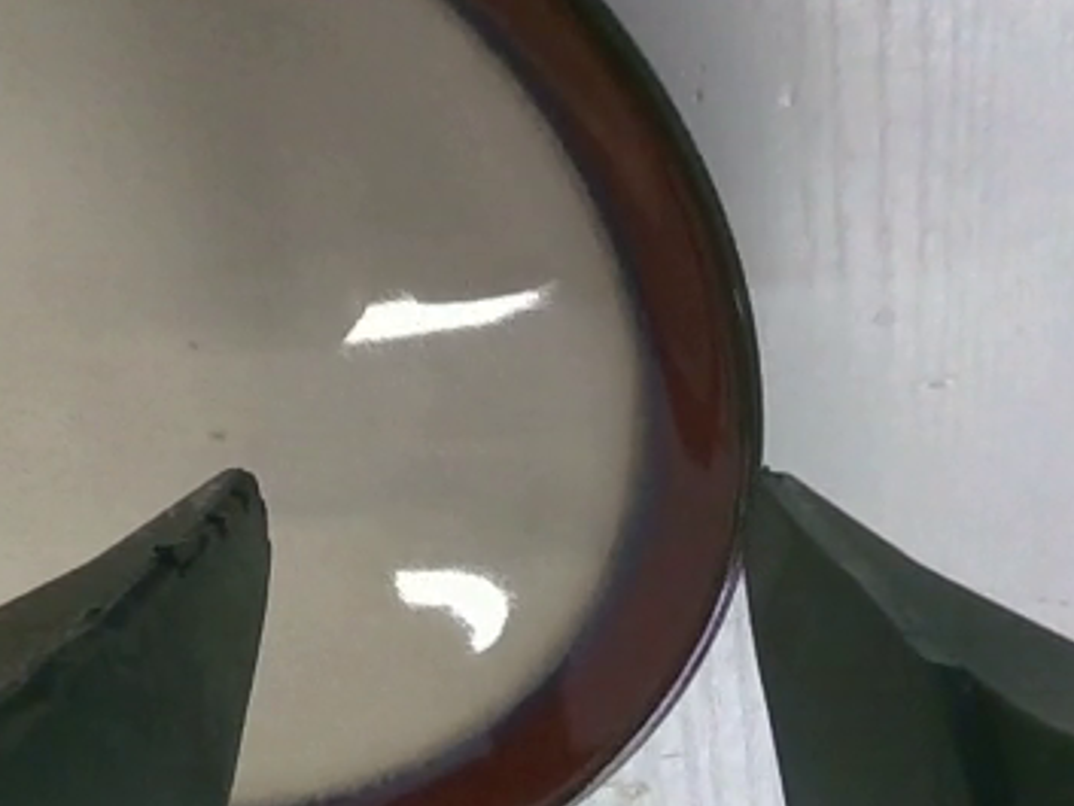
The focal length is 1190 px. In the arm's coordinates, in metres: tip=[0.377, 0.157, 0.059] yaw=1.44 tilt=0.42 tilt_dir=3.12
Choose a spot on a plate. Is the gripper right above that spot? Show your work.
Plate: pixel (71, 120)
Spot straight below the gripper: (519, 387)
Gap right in the image ≈ -0.062 m
Gap up in the image ≈ 0.039 m
Image right, in the arm's axes = (cos(yaw), sin(yaw)) = (cos(1.44), sin(1.44)) = (0.130, 0.991)
Image up, in the arm's axes = (-sin(yaw), cos(yaw)) = (-0.991, 0.130)
Move = gap right · image right + gap up · image up = -0.062 · (0.130, 0.991) + 0.039 · (-0.991, 0.130) = (-0.047, -0.056) m
Target = tip + move = (0.377, 0.157) + (-0.047, -0.056) = (0.330, 0.101) m
Length of the move = √((-0.047)² + (-0.056)²) = 0.073 m
Lined up (within 0.02 m)? 0.073 ≥ 0.02, so no
